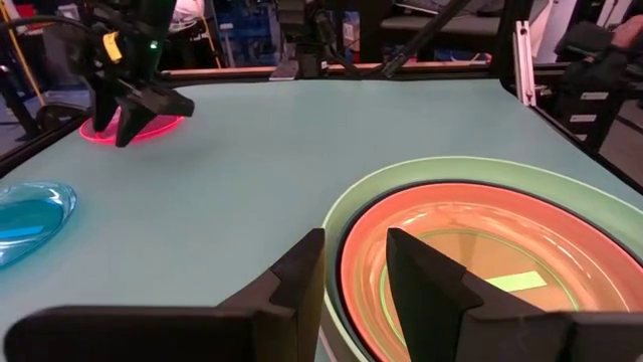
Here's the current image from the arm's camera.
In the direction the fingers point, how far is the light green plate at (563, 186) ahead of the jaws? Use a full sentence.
Moving straight along its axis, the tool tip reaches the level of the light green plate at (563, 186) after 17 centimetres.
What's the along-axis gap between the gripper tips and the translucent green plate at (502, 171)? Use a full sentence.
In the pointing direction, the distance still to close between the jaws and the translucent green plate at (502, 171) is 20 centimetres.
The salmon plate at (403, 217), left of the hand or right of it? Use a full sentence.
Relative to my fingers, the salmon plate at (403, 217) is on my right.
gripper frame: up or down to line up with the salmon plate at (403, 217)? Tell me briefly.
It's down.
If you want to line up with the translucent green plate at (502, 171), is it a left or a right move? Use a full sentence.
With respect to the fingers, the translucent green plate at (502, 171) is located on the right.
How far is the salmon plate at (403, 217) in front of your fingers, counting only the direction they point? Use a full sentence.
In the pointing direction, the distance still to close between the jaws and the salmon plate at (403, 217) is 14 centimetres.
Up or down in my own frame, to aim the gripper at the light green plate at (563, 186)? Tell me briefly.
The gripper should go down.
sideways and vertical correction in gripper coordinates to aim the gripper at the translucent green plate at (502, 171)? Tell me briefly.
Go 16 centimetres to the right and 4 centimetres down.
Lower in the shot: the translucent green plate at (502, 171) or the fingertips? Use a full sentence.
The fingertips are lower in the shot.
